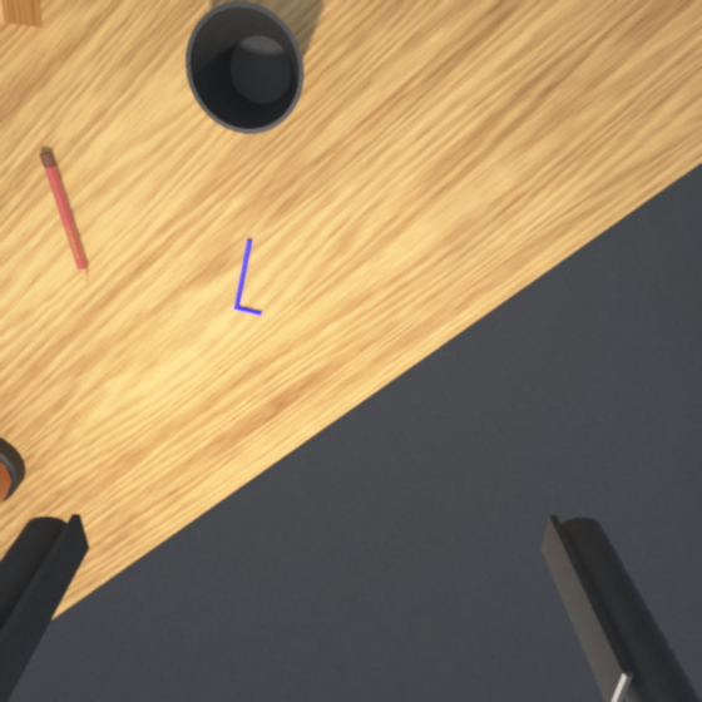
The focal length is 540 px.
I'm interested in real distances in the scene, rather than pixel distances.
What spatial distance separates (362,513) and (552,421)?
65.6cm

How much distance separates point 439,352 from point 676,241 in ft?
2.12

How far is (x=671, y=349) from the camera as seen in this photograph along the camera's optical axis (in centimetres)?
148.2

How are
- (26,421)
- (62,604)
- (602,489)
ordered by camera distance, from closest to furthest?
(26,421)
(62,604)
(602,489)

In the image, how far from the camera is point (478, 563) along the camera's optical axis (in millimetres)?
1858

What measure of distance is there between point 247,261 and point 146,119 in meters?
0.14

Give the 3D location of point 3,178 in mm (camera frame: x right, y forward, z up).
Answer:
(-290, 447, 143)

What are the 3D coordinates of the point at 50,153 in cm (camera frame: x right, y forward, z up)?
(-24.2, 43.3, 15.9)

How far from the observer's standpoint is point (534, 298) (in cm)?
140.1

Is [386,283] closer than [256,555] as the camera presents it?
Yes

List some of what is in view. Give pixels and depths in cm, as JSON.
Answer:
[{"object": "hex key", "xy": [242, 282], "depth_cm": 49.0}, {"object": "cup", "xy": [245, 67], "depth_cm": 41.0}, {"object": "pencil", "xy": [64, 212], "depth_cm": 45.2}]

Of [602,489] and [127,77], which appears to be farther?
[602,489]

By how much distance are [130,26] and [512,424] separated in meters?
1.42

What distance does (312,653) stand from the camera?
2.07 m

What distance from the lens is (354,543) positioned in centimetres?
179.7

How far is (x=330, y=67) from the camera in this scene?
1.361ft

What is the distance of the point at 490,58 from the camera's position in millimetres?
415

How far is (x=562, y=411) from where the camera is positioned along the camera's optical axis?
5.151 ft
